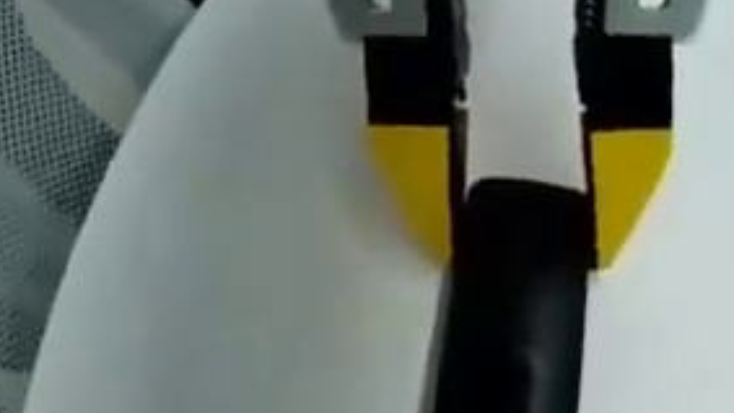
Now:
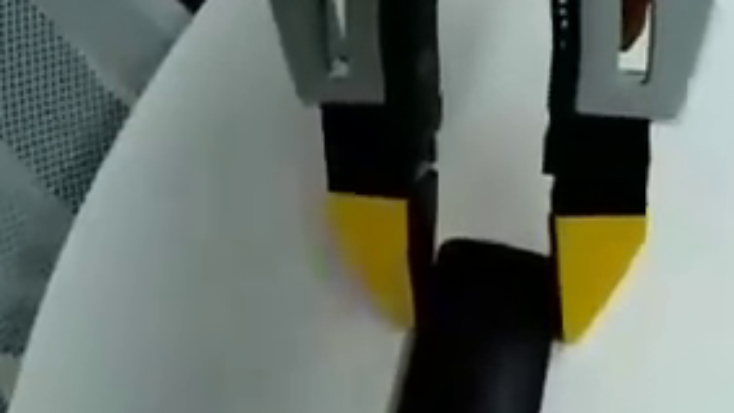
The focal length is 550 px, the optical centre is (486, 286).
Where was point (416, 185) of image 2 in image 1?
[454, 115]
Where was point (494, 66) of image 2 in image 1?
[505, 29]
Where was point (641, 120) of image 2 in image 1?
[664, 38]
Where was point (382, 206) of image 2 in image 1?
[424, 134]
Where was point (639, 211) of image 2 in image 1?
[665, 125]
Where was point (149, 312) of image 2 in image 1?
[175, 279]
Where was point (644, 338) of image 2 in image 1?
[675, 266]
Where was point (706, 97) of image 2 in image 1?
[707, 50]
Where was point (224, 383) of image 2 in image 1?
[259, 339]
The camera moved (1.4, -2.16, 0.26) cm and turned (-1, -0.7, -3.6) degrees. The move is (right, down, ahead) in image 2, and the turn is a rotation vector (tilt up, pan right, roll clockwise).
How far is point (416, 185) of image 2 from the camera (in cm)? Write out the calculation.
Match in image 1: (454, 115)
Lens distortion: small
With the camera's turn undone = (454, 115) rotated by (1, 0.7, 3.6) degrees = (472, 103)
Parallax in y = 103 − 185 = -82 px
Pixels from centre = 103 − 286 = -183 px
Depth = (focal length × move down − pixels from centre × move ahead) ÷ parallax = (550 × (-2.16) − (-183) × 0.26) ÷ (-82) = (-1188 − (-47.58)) ÷ (-82) = -1140.42 ÷ (-82) = 13.9 cm
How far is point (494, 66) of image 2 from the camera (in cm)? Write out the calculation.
Match in image 1: (505, 29)
Lens distortion: too large to triangulate
Depth by eye ≈ 20.2 cm
